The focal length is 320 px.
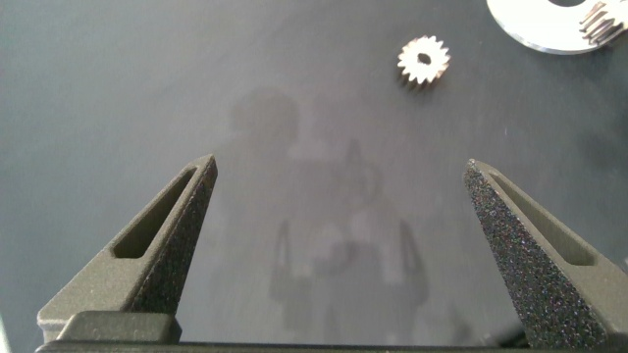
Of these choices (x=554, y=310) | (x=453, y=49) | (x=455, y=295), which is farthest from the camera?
(x=453, y=49)

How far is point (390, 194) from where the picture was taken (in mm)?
287

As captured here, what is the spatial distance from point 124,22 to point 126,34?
15mm

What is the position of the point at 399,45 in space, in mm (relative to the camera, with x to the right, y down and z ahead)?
(84, -128, 309)

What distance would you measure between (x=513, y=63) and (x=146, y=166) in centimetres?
36.4

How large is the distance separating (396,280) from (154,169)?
247mm

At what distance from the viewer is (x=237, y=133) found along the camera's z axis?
30.6cm

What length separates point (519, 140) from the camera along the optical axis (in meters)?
0.288

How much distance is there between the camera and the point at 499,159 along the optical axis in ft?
0.940

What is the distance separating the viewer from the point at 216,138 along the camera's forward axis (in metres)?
0.306

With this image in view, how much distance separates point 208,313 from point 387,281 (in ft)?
0.523

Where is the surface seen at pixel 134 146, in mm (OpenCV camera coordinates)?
(-175, -29, 310)

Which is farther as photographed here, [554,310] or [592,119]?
[592,119]

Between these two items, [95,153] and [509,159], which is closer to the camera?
[509,159]

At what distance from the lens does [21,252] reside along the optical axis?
29.9 centimetres

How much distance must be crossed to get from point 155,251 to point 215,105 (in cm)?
25.7

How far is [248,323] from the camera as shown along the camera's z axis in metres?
0.277

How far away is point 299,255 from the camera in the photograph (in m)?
0.284

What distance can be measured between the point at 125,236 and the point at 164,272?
1.4 cm

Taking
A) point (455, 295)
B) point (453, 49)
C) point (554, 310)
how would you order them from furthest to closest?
point (453, 49) > point (455, 295) > point (554, 310)

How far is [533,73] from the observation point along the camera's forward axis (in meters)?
0.297

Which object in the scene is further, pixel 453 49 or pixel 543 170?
pixel 453 49

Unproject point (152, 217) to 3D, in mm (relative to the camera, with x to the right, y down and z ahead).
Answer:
(-46, 12, 90)
